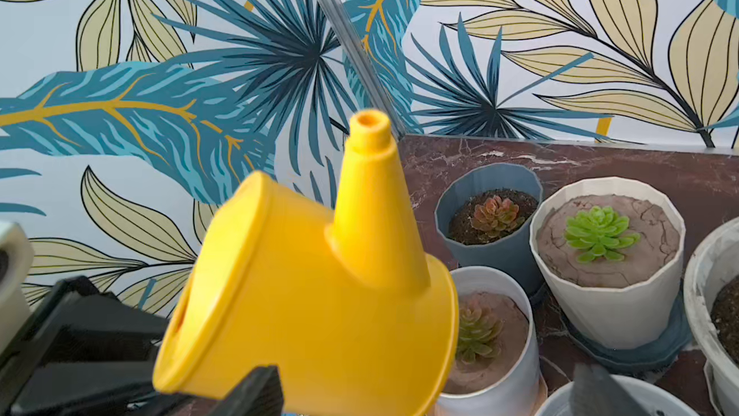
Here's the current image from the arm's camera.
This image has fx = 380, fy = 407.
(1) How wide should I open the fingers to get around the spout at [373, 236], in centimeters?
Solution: 3.2 centimeters.
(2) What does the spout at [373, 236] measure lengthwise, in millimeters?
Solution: 66 millimeters.
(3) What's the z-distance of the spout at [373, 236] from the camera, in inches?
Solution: 6.1 inches.
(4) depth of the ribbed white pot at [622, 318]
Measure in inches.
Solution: 13.4 inches.
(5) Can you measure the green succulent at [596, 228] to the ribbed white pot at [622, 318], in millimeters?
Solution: 77 millimeters.
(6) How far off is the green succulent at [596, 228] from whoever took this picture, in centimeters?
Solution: 36.9 centimeters.
